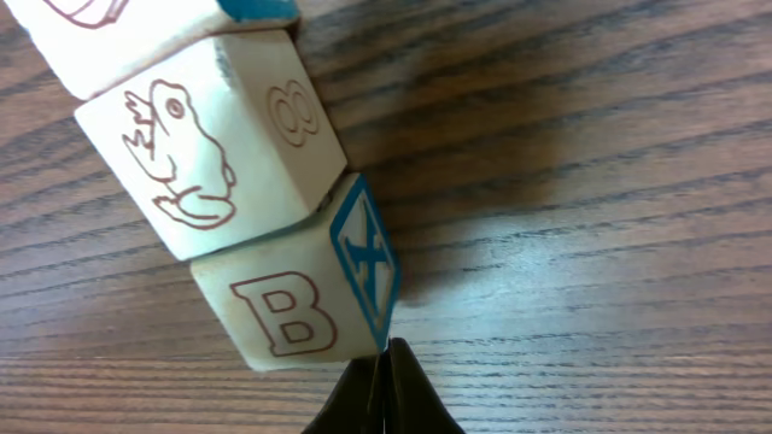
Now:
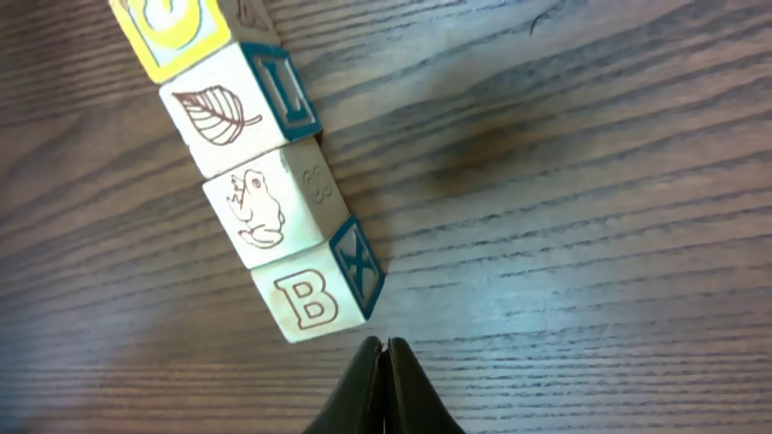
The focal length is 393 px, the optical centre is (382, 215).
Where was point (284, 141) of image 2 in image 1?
[222, 19]
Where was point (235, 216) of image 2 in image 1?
[144, 171]
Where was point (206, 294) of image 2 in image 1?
[134, 275]
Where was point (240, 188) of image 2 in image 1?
[146, 118]
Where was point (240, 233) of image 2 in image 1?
[158, 202]
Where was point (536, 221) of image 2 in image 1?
[636, 174]
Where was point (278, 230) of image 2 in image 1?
[224, 198]
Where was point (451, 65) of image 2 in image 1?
out of view
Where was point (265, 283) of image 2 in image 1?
[215, 287]
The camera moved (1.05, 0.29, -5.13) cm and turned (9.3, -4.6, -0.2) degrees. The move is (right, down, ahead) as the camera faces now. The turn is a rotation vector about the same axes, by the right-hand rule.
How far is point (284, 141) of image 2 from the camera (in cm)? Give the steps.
In image 1: (222, 19)
Lens distortion: small
Corrected for the turn = (222, 19) rotated by (-9.3, 4.6, 0.2) degrees = (267, 97)
Disparity in y = 97 − 141 = -44 px
Pixels from centre = 97 − 215 = -118 px
Depth = (focal length × move down − pixels from centre × move ahead) / disparity = (393 × 0.29 − (-118) × (-5.13)) / (-44) = (113.97 − 605.34) / (-44) = -491.37 / (-44) = 11.2 cm
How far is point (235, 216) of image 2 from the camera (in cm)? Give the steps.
In image 1: (144, 171)
Lens distortion: small
Corrected for the turn = (144, 171) rotated by (-9.3, 4.6, 0.2) degrees = (186, 235)
Disparity in x = 186 − 235 = -49 px
Pixels from centre = 186 − 382 = -196 px
Depth = (focal length × move right − pixels from centre × move ahead) / disparity = (393 × 1.05 − (-196) × (-5.13)) / (-49) = (412.65 − 1005.48) / (-49) = -592.83 / (-49) = 12.1 cm
